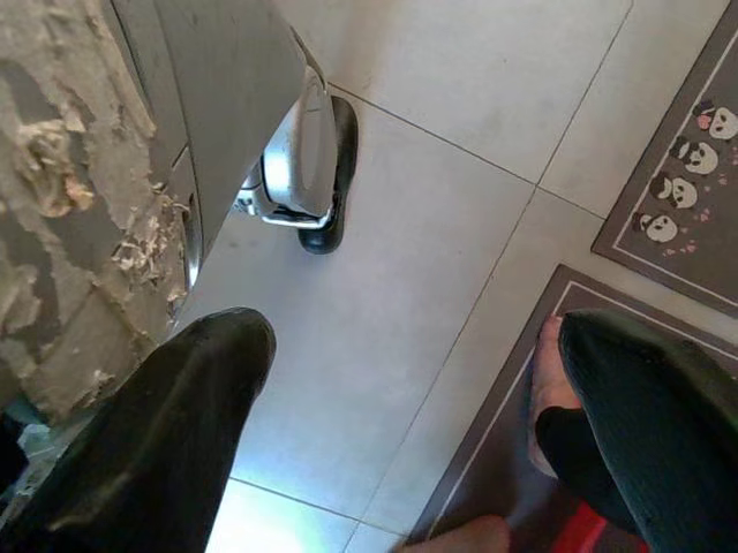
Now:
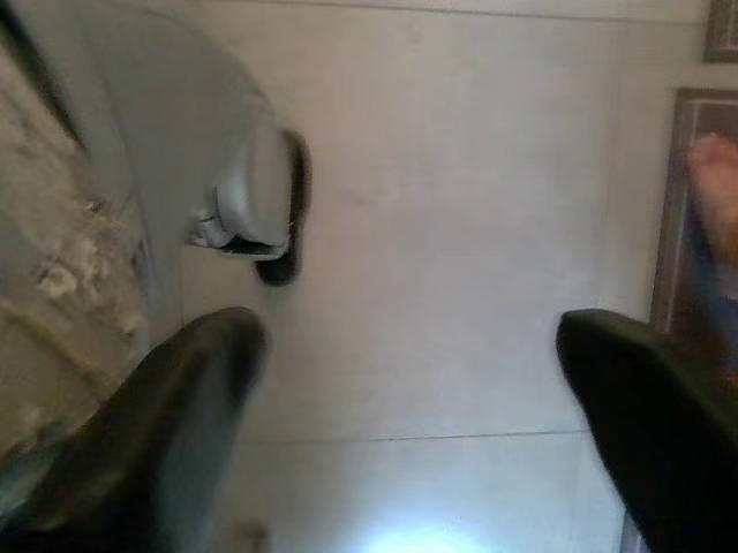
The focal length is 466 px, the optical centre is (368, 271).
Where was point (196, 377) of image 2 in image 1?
on the gripper
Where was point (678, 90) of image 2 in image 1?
[558, 265]
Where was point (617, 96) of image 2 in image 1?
[502, 246]
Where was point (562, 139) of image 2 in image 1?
[436, 263]
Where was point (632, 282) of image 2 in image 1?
[452, 413]
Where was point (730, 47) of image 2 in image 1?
[615, 248]
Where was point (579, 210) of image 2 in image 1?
[428, 331]
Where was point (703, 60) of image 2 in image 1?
[590, 249]
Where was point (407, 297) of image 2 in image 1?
hidden
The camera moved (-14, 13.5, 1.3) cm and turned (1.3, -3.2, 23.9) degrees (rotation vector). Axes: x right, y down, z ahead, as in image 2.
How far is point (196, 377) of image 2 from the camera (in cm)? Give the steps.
In image 1: it moves with the camera, so can't triangulate
Estimated depth ~ 7.1 cm
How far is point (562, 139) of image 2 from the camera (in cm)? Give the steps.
In image 1: (436, 263)
Lens distortion: small
With the camera's turn undone = (436, 263) rotated by (-1.3, 3.2, -23.9) degrees = (455, 241)
Parallax in x = 455 - 562 = -107 px
Pixels from centre = 455 - 368 = 87 px
Depth = (focal length * move right - pixels from centre * move ahead) / parallax = (466 * (-14) - 87 * 1.3) / (-107) = (-6524 - 113.1) / (-107) = -6637.1 / (-107) = 62.0 cm
